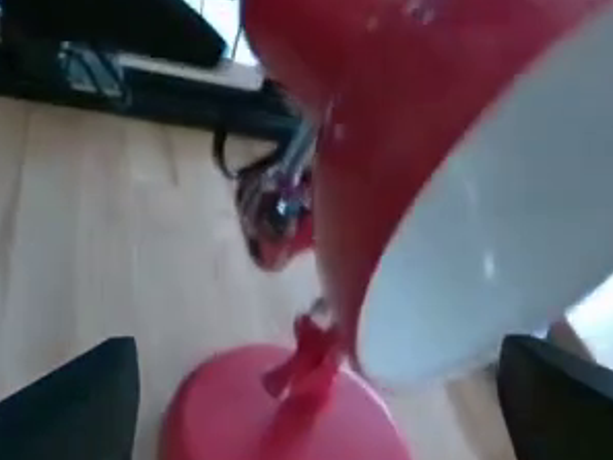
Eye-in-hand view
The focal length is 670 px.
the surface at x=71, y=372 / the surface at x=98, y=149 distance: 0.53 metres.
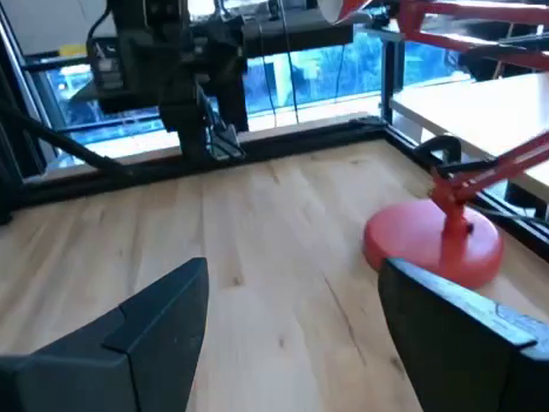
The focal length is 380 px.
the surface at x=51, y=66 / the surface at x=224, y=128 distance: 2.54 metres.
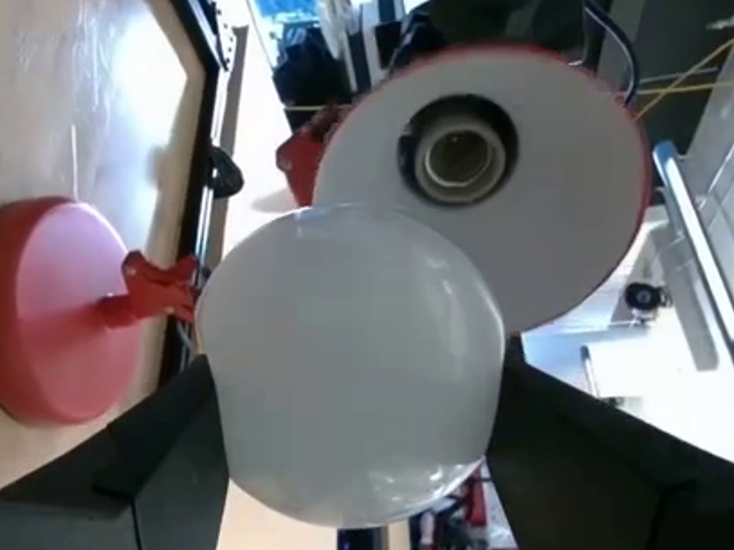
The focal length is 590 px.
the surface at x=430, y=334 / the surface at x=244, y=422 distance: 0.03 metres.
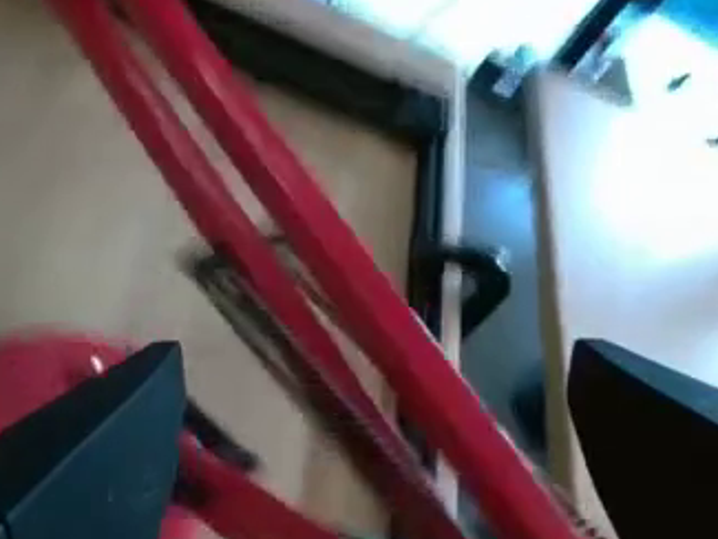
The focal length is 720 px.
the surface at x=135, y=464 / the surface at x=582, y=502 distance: 0.47 metres.
